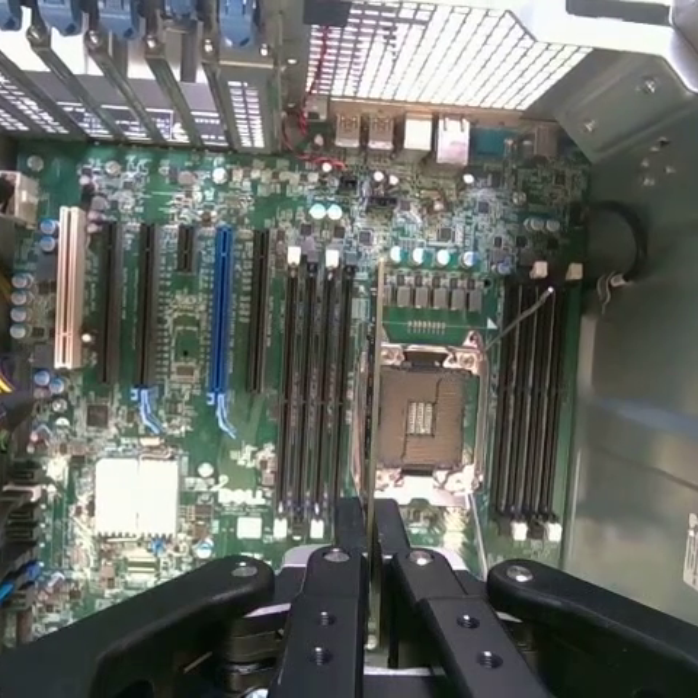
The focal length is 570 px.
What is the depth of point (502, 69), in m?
0.239
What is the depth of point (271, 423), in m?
0.322
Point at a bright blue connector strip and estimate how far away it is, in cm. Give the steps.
Location: (218, 378)
Opposite edges: (220, 226), (221, 429)
Apparent size = √((221 - 220)² + (429 - 226)²) = 203 px
Actual size ≈ 11.0 cm
Distance = focal length · actual size / apparent size = 570 · 11.0 / 203 = 30.9 cm
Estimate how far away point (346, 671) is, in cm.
7.3
